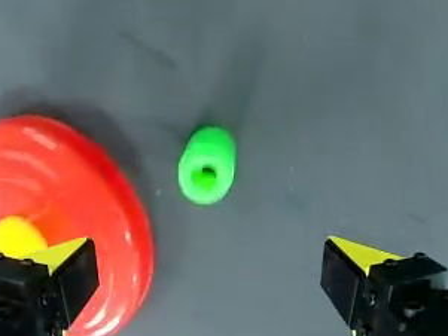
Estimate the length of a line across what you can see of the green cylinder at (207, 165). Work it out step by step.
True size ≈ 2.3 cm
Opposite edges: (179, 165), (234, 165)
Size in the image = 234 - 179 = 55 px
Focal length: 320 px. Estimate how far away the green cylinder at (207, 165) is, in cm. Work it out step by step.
Distance = focal length * true size / size in the image = 320 * 2.3 / 55 = 13.4 cm
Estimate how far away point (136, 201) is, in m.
0.18
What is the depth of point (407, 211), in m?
0.18
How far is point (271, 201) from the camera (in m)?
0.18
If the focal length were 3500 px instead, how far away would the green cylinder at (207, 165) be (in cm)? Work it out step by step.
Distance = focal length * true size / size in the image = 3500 * 2.3 / 55 = 146.4 cm
